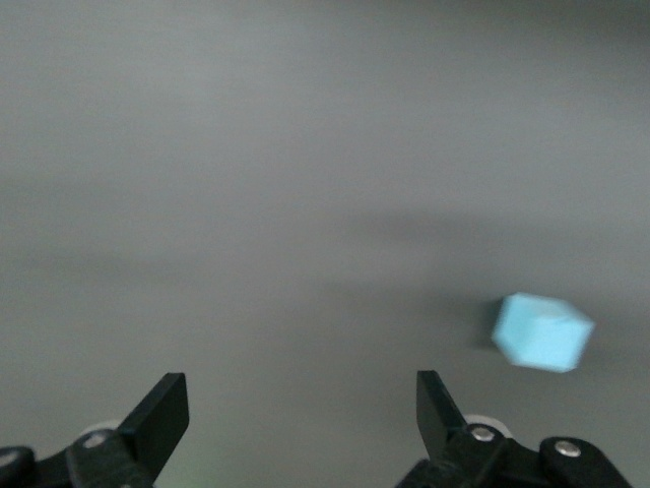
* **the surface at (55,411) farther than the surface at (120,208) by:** 3.3 in
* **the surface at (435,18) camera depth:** 14.8 in
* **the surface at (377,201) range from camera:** 16.9 in
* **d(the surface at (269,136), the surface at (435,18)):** 7.8 in
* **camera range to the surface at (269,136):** 16.2 in
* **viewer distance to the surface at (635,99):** 15.5 in
